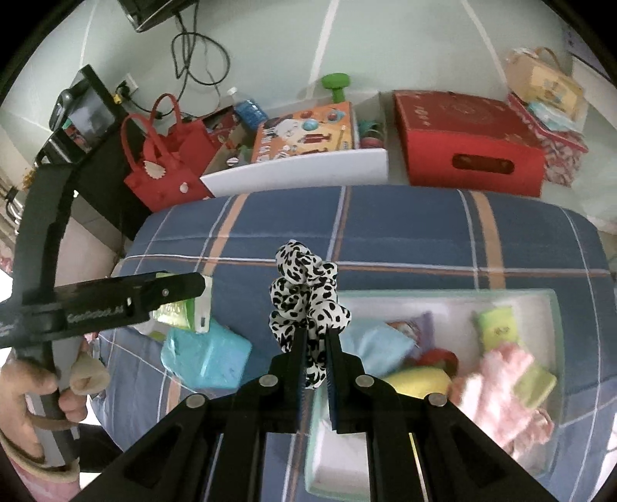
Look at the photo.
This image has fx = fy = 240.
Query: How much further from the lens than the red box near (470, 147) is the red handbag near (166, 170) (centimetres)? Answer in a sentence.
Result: Relative to the camera, the red handbag near (166, 170) is deeper than the red box near (470, 147) by 15.9 centimetres.
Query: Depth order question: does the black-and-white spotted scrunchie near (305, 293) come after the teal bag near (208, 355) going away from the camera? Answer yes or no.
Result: No
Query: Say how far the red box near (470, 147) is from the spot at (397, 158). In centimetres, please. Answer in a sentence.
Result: The actual distance between the red box near (470, 147) and the spot at (397, 158) is close to 17.0 centimetres.
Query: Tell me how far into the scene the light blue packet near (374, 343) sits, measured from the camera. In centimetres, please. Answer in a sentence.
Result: The camera depth at the light blue packet near (374, 343) is 20.6 centimetres.
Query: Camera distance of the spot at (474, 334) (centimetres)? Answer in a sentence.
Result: The distance from the camera to the spot at (474, 334) is 22.0 centimetres.
